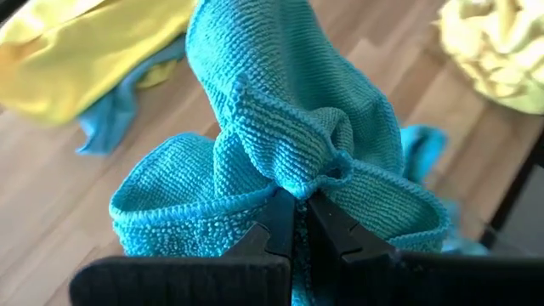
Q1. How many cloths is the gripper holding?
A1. The gripper is holding one cloth.

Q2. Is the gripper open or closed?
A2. Closed, pinching a cloth

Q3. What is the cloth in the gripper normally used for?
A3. Wiping and cleaning

Q4. Need to know how much deeper the spot at (178, 114) is than the teal towel located at (297, 127). Answer in a sentence.
A4. The depth gap between the teal towel located at (297, 127) and the farther spot at (178, 114) is 0.287 meters.

Q5. How much is the distance from the teal towel located at (297, 127) to the spot at (73, 178)? Answer in a sentence.
A5. The straight-line distance between the teal towel located at (297, 127) and the spot at (73, 178) is 0.377 meters.

Q6. Work out how much farther the spot at (375, 53) lies from the camera than the spot at (279, 235) does. Answer in a sentence.
A6. The front-to-back separation from the spot at (279, 235) back to the spot at (375, 53) is 0.365 meters.

